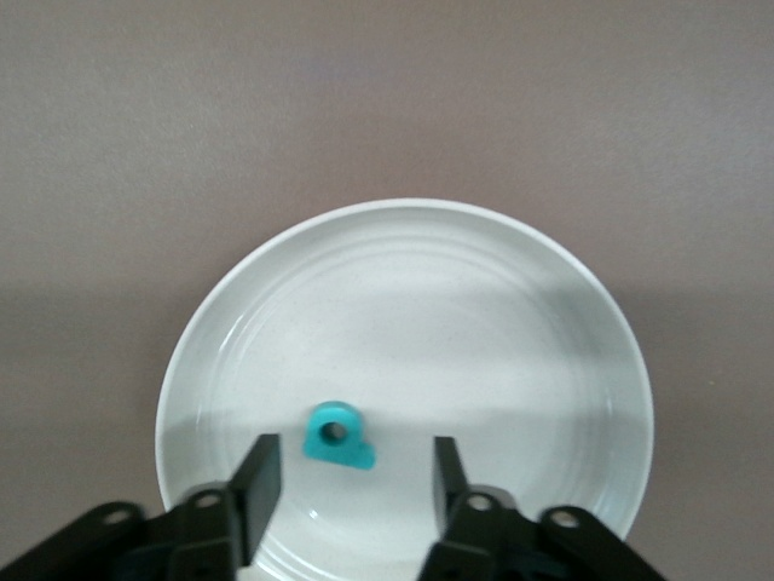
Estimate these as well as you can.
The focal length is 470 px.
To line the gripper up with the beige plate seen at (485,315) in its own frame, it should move 2.0 inches right and 1.8 inches up.
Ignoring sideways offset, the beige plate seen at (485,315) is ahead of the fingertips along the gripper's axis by 1.5 inches.
